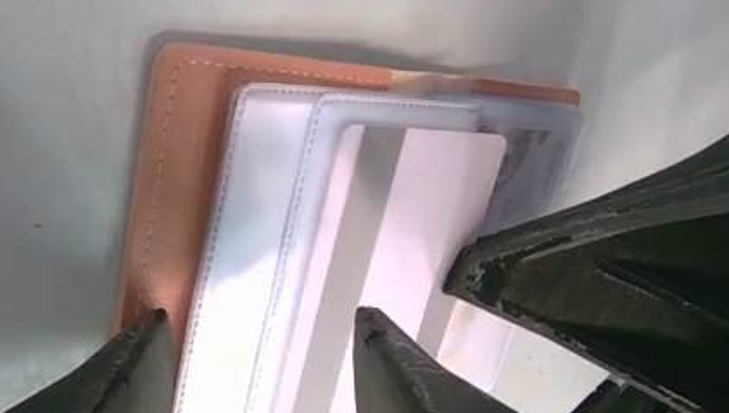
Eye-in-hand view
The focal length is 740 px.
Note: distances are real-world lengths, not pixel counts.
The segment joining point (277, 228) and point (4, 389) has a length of 6.3 cm.
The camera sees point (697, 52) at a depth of 31.9 cm.
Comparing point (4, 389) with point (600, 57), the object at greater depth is point (600, 57).
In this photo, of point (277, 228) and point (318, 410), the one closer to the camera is point (277, 228).
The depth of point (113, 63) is 12.2 cm.
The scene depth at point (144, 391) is 10.8 cm.
